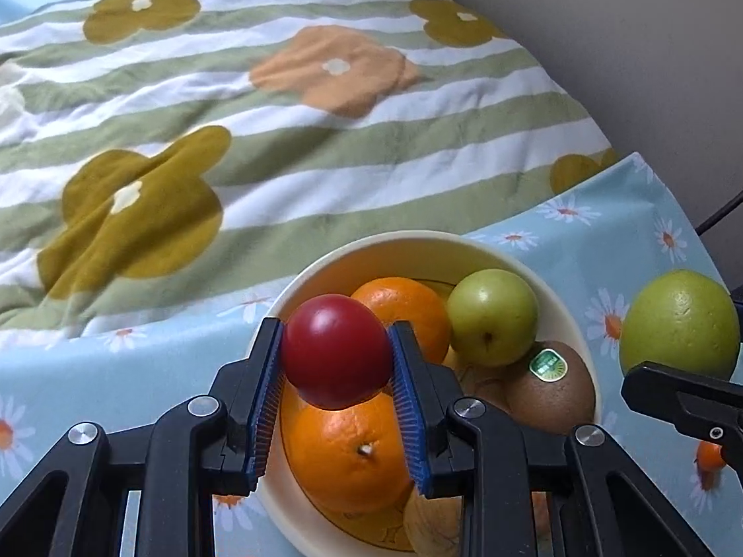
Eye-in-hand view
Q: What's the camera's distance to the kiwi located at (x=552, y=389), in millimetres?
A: 177 millimetres.
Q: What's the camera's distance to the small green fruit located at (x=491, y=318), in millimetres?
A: 192 millimetres.
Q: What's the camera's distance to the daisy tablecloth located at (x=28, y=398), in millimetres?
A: 176 millimetres.
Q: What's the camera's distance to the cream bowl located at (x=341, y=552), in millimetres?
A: 142 millimetres.
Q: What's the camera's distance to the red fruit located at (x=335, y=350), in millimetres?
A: 101 millimetres.
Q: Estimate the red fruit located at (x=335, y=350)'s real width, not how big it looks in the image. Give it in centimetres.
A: 2.9 centimetres.
